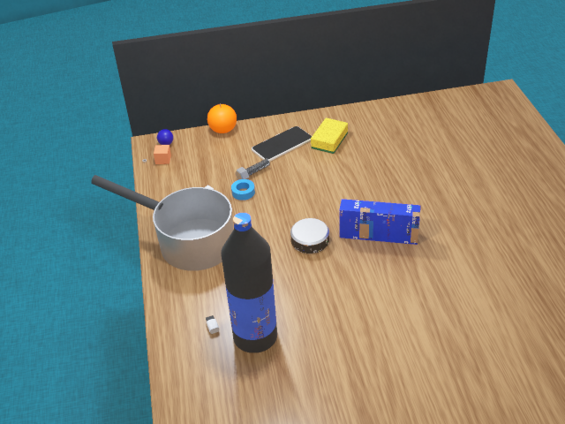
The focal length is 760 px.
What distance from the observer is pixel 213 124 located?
197.7cm

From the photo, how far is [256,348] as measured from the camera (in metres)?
1.463

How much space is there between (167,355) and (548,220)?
0.890 meters

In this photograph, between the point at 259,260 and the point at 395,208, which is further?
the point at 395,208

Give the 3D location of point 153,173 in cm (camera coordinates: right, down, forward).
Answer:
(-32.3, -9.6, 190.4)

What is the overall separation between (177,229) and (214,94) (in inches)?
24.13

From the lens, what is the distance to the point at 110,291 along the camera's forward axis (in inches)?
105.47

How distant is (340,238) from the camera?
1.697 metres

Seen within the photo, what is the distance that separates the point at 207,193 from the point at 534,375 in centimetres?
78.2

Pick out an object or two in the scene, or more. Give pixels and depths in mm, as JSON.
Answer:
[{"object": "sponge", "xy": [329, 135], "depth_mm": 1931}]

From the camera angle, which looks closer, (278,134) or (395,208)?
(395,208)

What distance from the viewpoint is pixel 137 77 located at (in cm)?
213.4

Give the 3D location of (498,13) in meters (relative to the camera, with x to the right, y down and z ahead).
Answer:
(1.142, -1.049, 4.036)

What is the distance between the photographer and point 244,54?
2151mm

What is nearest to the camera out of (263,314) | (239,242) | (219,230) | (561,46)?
(239,242)

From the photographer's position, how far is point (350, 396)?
138.9cm

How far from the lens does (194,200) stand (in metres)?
1.728

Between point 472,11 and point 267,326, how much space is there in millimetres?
1246
